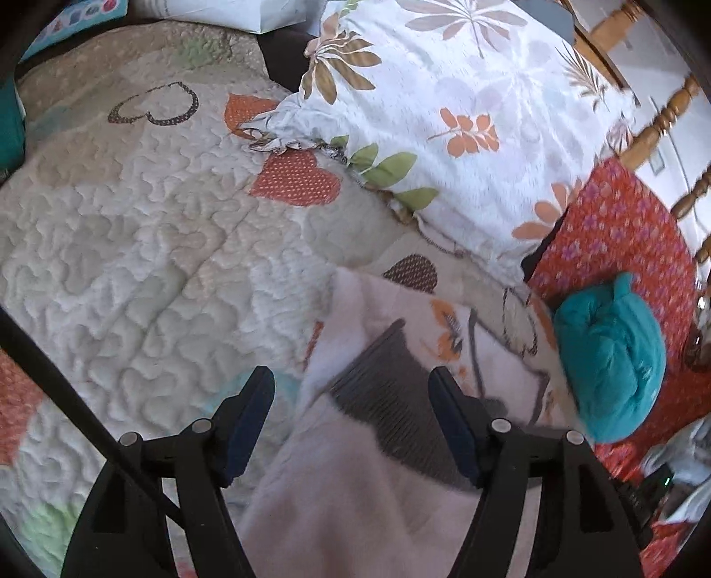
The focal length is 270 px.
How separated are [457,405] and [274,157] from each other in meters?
0.265

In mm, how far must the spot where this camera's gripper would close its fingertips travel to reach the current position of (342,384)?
43

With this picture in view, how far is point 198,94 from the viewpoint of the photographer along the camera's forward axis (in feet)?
0.740

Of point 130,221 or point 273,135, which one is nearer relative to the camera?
point 130,221

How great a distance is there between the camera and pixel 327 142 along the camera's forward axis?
268 millimetres

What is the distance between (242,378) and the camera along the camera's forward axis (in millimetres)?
157

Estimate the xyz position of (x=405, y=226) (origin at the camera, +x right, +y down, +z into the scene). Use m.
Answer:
(0.060, -0.080, 0.296)

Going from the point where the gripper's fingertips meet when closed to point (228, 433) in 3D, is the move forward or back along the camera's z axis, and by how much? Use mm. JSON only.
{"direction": "back", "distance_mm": 61}

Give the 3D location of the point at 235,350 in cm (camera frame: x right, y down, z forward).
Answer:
(-7.5, 3.4, 16.2)

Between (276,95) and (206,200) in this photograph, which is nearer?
(206,200)

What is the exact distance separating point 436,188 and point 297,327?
21.5 centimetres

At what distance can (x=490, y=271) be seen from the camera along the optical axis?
0.342 metres

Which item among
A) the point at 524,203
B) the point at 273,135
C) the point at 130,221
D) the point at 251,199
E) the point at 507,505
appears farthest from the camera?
the point at 524,203

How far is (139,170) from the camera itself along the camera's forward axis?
16.0cm

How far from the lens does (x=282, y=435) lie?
0.152 metres

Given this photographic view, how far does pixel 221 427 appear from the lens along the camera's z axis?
71mm

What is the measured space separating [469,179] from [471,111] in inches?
3.27

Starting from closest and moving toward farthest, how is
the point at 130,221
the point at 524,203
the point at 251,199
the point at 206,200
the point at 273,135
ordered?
1. the point at 130,221
2. the point at 206,200
3. the point at 251,199
4. the point at 273,135
5. the point at 524,203

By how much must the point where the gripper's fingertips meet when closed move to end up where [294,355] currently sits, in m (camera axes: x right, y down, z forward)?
(-0.039, 0.005, 0.052)

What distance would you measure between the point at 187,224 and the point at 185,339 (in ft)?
0.284

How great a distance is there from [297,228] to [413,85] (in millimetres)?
207

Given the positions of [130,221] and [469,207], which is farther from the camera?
[469,207]

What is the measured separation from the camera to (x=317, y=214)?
0.243 m

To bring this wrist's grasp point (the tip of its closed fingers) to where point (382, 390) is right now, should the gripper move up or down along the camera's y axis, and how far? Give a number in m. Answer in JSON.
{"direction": "down", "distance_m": 0.027}

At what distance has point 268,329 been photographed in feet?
0.591

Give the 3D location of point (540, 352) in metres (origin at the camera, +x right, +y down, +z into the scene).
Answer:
(0.285, 0.084, 0.338)

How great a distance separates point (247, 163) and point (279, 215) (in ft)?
0.221
